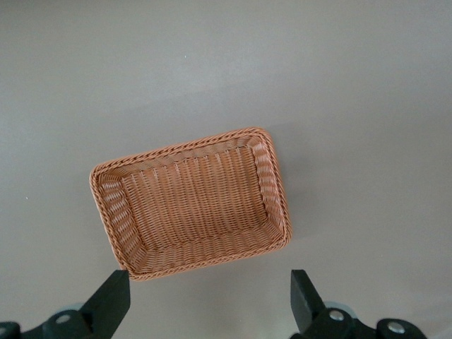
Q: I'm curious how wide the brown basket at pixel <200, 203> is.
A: Best guess: 24 cm.
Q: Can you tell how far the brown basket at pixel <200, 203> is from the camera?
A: Around 57 cm.
